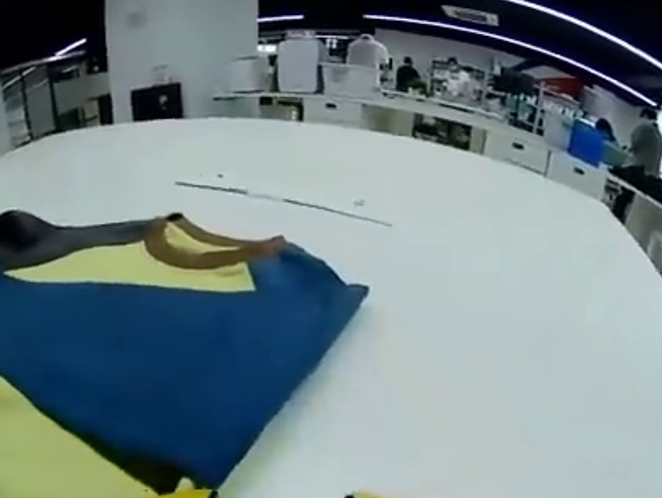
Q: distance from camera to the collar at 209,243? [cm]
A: 30 centimeters
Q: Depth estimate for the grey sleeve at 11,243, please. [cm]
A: 28 centimeters
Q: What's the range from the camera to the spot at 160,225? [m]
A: 0.32 meters
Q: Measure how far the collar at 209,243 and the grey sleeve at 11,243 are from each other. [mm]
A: 243 millimeters
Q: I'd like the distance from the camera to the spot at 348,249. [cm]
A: 32 centimeters
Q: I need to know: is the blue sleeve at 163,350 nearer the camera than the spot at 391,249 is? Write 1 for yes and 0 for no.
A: 1
